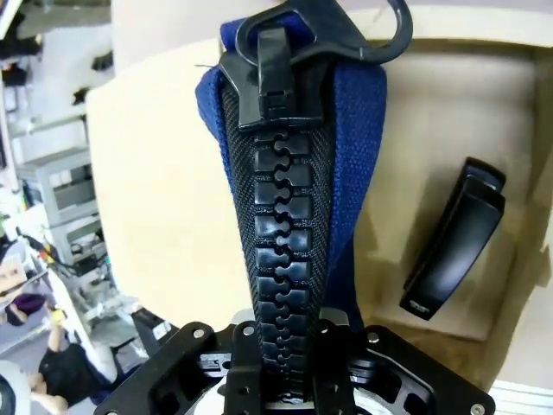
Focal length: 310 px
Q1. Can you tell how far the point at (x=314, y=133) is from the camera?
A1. Roughly 7.1 centimetres from the viewpoint.

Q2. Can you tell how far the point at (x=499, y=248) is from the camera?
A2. Roughly 19.1 centimetres from the viewpoint.

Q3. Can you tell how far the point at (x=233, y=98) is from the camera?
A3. Roughly 7.7 centimetres from the viewpoint.

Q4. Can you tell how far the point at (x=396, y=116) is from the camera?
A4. Roughly 20.6 centimetres from the viewpoint.

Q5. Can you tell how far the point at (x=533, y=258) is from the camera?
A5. Roughly 12.8 centimetres from the viewpoint.

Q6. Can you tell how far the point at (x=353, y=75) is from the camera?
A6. Roughly 7.7 centimetres from the viewpoint.

